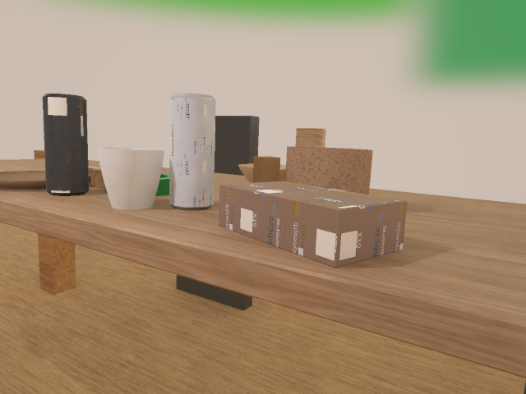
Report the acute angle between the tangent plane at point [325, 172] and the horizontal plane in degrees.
About 89°

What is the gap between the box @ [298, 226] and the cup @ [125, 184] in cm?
About 10.9 centimetres

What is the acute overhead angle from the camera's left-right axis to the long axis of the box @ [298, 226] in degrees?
About 51°

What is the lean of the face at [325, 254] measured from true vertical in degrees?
About 0°

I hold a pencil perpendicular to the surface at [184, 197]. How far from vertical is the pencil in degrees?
About 90°

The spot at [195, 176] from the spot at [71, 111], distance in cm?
About 20.3 centimetres

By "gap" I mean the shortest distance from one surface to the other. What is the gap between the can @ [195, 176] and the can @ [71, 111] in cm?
About 14.4 centimetres

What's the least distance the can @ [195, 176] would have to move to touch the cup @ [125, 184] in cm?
About 0.7 centimetres

